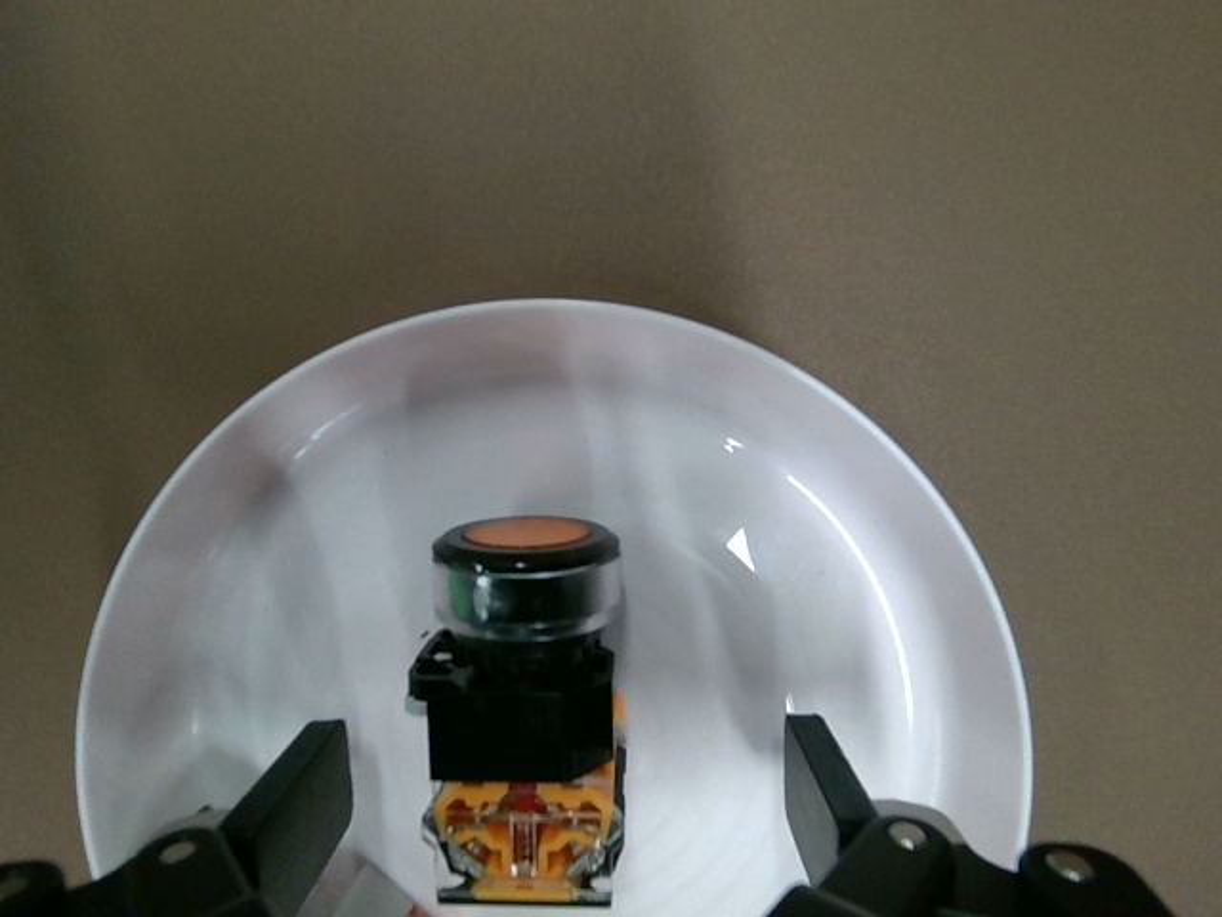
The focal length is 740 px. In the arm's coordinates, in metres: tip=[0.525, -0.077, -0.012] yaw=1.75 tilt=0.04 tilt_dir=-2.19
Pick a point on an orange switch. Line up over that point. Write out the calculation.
Orange switch: at (520, 723)
Where the gripper would land: (567, 730)
Error right in the image ~ -0.005 m
Error up in the image ~ 0.016 m
Image right, in the arm's axes = (cos(yaw), sin(yaw)) = (cos(1.75), sin(1.75)) = (-0.178, 0.984)
Image up, in the arm's axes = (-sin(yaw), cos(yaw)) = (-0.984, -0.178)
Move = error right * image right + error up * image up = -0.005 * (-0.178, 0.984) + 0.016 * (-0.984, -0.178) = (-0.015, -0.008) m
Goal = tip + move = (0.525, -0.077) + (-0.015, -0.008) = (0.510, -0.085) m
Length of the move = sqrt((-0.015)**2 + (-0.008)**2) = 0.017 m
Lined up to begin with (within 0.02 m)? 0.017 < 0.02, so yes
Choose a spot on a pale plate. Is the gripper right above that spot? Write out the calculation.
Pale plate: at (841, 554)
Where the gripper would land: (567, 730)
Error right in the image ~ 0.057 m
Error up in the image ~ 0.040 m
Image right, in the arm's axes = (cos(yaw), sin(yaw)) = (cos(1.75), sin(1.75)) = (-0.178, 0.984)
Image up, in the arm's axes = (-sin(yaw), cos(yaw)) = (-0.984, -0.178)
Move = error right * image right + error up * image up = 0.057 * (-0.178, 0.984) + 0.040 * (-0.984, -0.178) = (-0.050, 0.049) m
Goal = tip + move = (0.525, -0.077) + (-0.050, 0.049) = (0.475, -0.028) m
Length of the move = sqrt((-0.050)**2 + 0.049**2) = 0.070 m
Lined up (within 0.02 m)? 0.070 >= 0.02, so no
